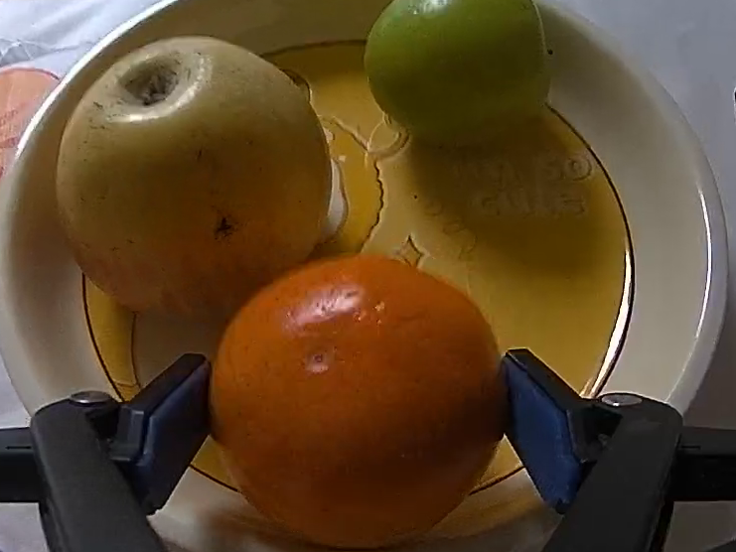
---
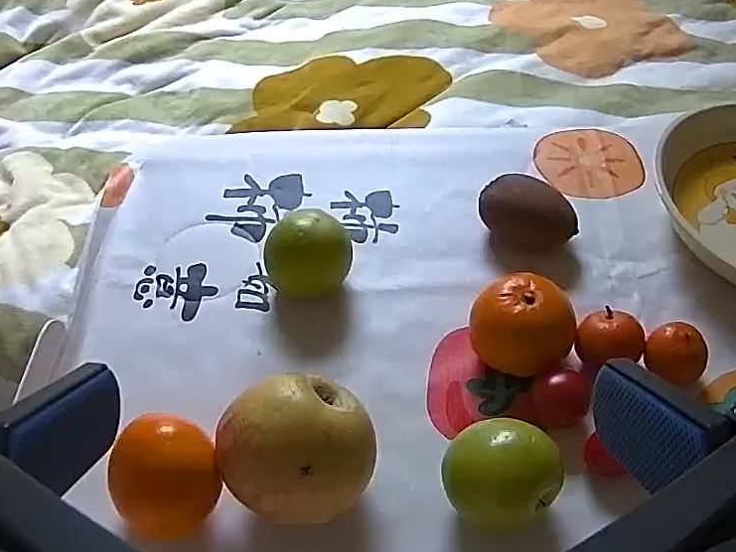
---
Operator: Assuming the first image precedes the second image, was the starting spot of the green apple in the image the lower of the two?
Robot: no
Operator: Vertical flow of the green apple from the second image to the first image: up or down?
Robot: up
